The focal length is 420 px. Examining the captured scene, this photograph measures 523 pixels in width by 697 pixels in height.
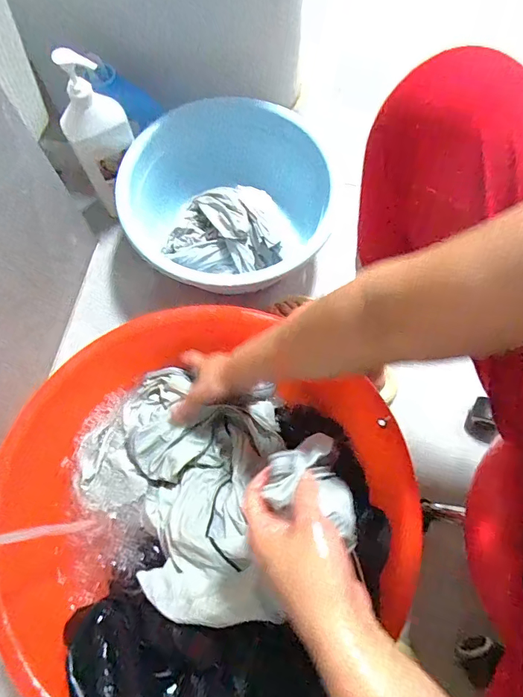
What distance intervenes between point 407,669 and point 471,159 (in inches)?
14.24

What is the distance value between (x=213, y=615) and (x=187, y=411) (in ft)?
0.795

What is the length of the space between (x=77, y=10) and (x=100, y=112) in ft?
0.681

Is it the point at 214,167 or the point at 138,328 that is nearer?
the point at 138,328

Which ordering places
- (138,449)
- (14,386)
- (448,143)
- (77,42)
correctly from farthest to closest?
(77,42) → (14,386) → (138,449) → (448,143)

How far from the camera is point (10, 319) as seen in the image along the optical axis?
2.010 feet

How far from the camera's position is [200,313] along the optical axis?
0.576 m

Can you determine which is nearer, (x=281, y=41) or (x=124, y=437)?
(x=124, y=437)

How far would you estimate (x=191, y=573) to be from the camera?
1.486ft

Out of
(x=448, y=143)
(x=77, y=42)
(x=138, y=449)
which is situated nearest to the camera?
(x=448, y=143)

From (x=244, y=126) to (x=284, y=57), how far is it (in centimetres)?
18.6

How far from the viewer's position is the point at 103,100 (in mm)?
647

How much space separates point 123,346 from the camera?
59.9 centimetres

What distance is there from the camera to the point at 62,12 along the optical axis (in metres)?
0.682

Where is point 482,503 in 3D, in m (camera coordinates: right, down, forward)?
(0.234, 0.164, 0.449)

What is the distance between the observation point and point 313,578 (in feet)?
0.886

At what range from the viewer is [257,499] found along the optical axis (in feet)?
1.077

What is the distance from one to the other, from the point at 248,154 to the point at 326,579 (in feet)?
2.290

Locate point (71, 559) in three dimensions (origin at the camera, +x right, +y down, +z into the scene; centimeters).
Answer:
(-25.1, 27.8, 55.7)

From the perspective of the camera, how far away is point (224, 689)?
37.4 cm

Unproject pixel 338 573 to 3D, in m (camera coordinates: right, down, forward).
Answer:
(0.050, 0.147, 0.276)

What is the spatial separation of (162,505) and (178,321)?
9.75 inches
